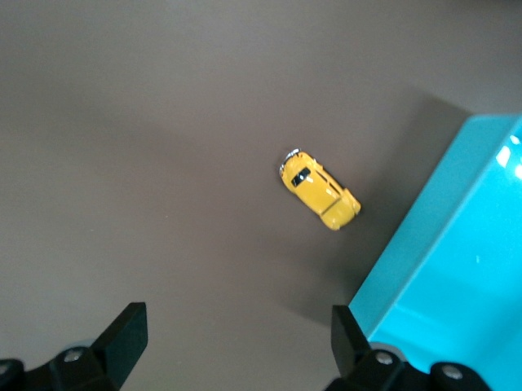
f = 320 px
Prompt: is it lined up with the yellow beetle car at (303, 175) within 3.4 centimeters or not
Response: no

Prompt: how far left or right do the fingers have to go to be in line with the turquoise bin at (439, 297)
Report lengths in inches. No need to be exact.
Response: right by 10

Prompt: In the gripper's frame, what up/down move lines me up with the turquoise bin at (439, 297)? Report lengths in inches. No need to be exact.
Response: down by 4

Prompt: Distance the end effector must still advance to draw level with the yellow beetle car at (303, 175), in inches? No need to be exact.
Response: 8

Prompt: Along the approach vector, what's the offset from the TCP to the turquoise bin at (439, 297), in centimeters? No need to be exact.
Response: 25

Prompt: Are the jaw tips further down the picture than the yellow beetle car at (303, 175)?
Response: yes

